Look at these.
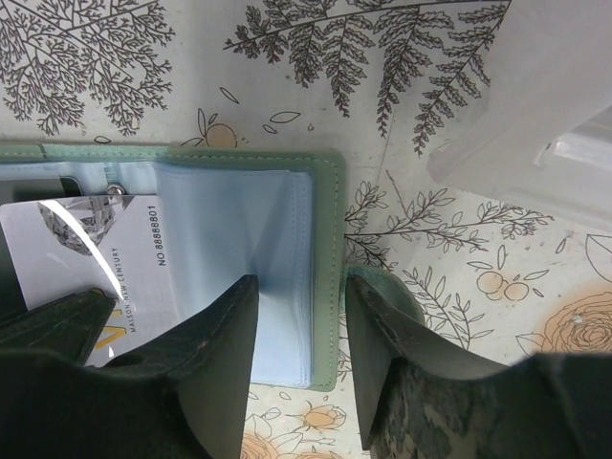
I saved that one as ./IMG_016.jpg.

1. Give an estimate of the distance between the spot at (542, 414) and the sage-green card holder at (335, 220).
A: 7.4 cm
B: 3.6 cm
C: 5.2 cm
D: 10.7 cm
D
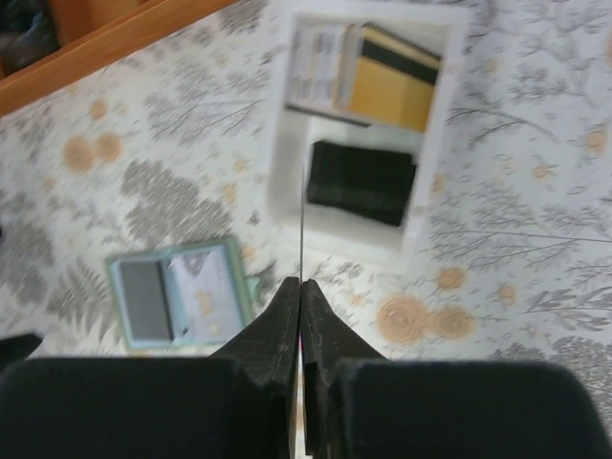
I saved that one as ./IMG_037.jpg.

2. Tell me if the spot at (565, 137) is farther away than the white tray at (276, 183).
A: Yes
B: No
B
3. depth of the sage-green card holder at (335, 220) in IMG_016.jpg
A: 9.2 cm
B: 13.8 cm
B
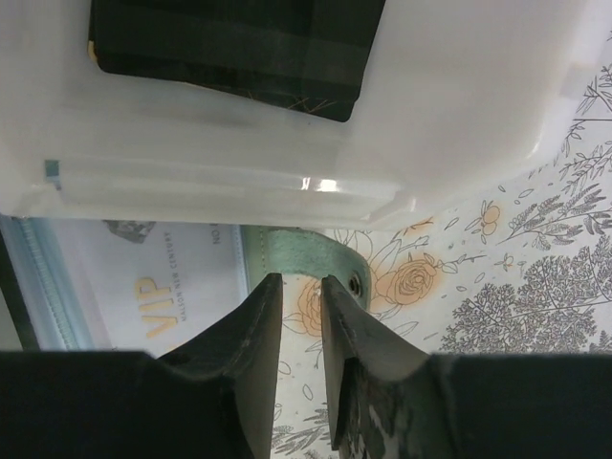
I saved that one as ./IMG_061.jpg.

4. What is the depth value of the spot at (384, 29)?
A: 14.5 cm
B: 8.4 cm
A
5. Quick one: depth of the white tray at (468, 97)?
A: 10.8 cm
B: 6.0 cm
A
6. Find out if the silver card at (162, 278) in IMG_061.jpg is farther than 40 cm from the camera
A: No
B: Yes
A
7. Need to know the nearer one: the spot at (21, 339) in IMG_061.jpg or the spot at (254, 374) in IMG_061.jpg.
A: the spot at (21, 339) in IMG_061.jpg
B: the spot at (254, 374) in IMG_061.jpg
B
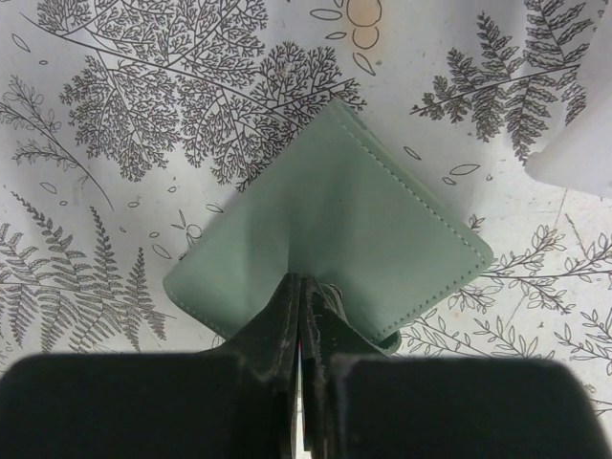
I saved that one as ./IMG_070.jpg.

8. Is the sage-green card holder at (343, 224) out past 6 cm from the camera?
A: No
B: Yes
B
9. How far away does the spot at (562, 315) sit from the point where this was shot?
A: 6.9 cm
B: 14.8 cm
B
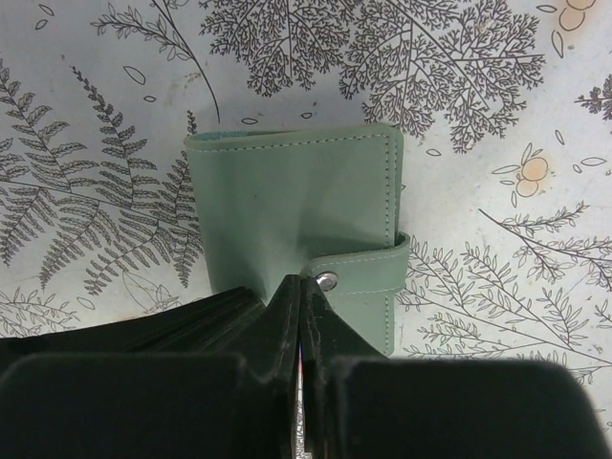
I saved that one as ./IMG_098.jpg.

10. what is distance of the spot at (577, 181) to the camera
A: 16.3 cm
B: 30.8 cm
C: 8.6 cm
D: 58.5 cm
A
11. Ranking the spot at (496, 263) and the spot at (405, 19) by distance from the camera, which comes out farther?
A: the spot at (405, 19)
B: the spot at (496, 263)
B
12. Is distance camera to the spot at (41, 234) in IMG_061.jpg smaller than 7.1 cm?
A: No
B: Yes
A
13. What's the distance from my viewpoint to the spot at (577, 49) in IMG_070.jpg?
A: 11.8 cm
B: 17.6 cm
A
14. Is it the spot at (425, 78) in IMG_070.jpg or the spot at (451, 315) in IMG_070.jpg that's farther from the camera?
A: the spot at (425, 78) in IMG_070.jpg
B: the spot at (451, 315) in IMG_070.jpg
B
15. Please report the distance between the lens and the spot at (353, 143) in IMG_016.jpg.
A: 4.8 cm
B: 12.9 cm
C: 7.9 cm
B
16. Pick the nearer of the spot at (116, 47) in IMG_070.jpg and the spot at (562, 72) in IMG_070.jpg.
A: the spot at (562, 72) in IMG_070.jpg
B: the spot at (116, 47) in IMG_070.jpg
A
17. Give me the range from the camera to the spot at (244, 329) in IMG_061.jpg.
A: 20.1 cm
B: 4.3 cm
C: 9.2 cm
C
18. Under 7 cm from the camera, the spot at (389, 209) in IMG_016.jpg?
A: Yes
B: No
B
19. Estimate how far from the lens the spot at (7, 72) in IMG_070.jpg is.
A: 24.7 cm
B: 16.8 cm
B
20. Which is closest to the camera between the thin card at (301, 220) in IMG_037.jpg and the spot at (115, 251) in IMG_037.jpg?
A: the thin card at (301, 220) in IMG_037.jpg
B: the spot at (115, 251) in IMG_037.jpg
A
